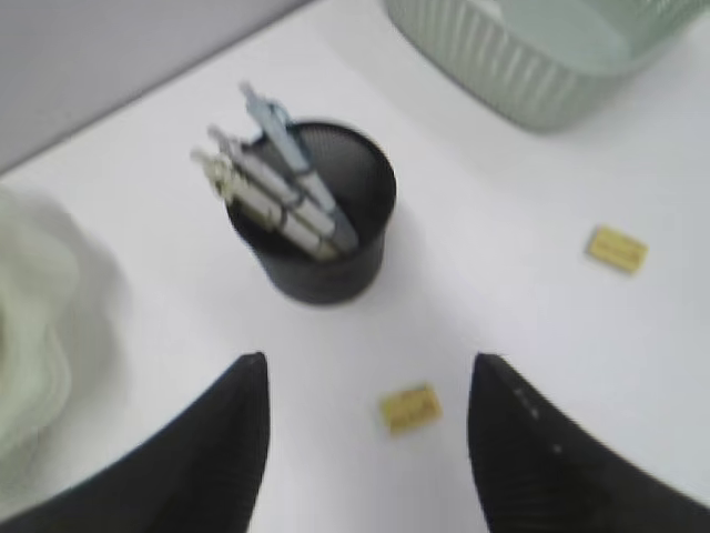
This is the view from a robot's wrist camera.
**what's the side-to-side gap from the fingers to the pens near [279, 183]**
3.9 centimetres left

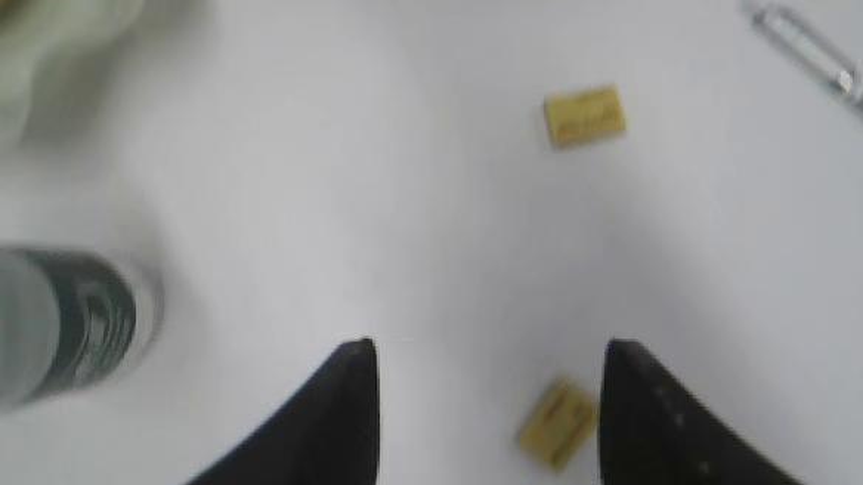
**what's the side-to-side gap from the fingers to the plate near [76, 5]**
17.0 centimetres left

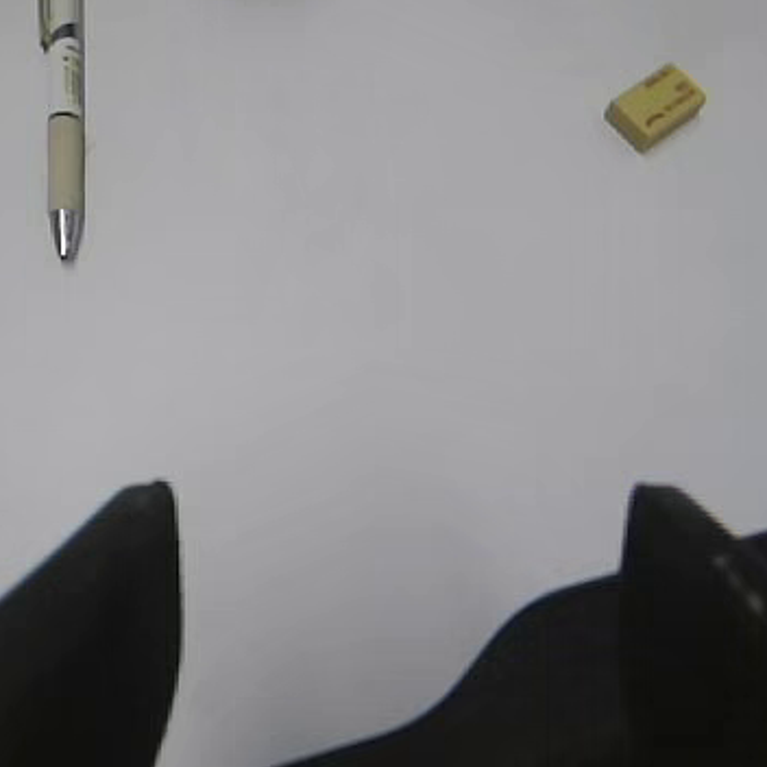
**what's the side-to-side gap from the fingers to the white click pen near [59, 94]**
11.7 centimetres left

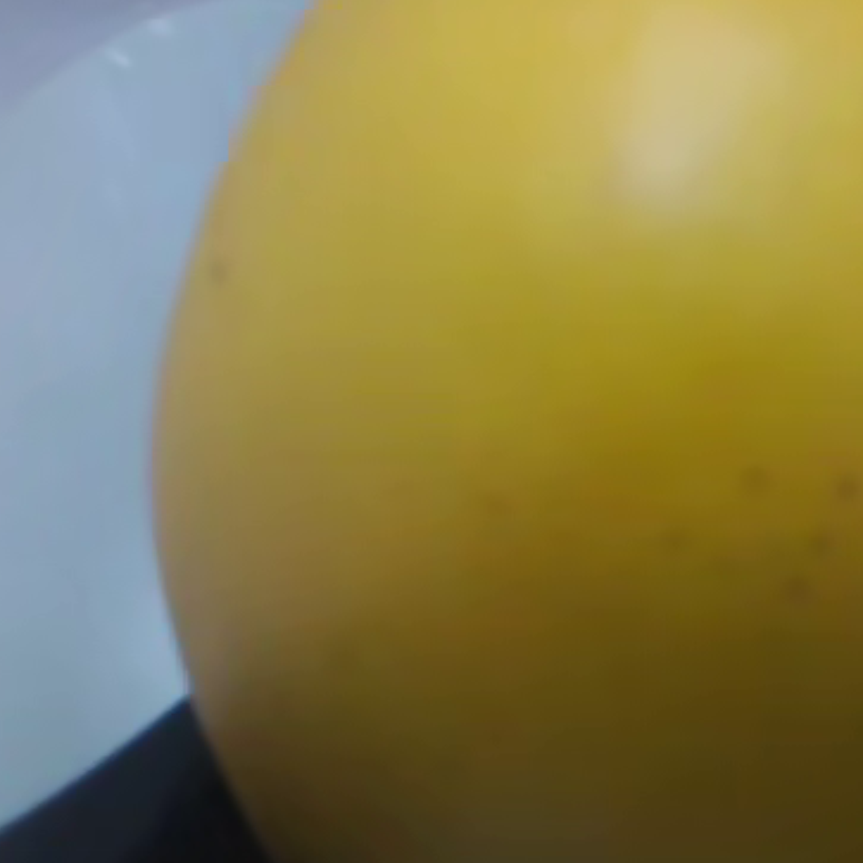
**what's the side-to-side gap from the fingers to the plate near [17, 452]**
8.1 centimetres left

